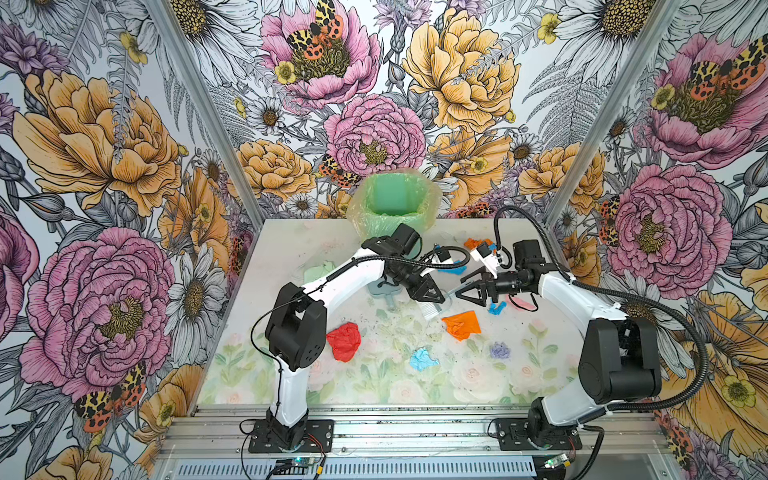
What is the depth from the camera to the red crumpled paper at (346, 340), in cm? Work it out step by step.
Real size ≈ 9.6 cm
Edge pixels: (339, 325), (352, 356)
Size in pixels = √((352 − 339)² + (356 − 325)²) = 34 px
Focal length ≈ 300 px
Depth = focal length × real size ÷ size in pixels = 300 × 9.6 ÷ 34 = 84.7 cm
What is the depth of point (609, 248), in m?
0.949
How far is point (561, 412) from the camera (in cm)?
61.2
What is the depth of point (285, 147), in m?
1.010
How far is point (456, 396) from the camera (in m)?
0.819
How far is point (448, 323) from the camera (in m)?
0.941
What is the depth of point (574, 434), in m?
0.755
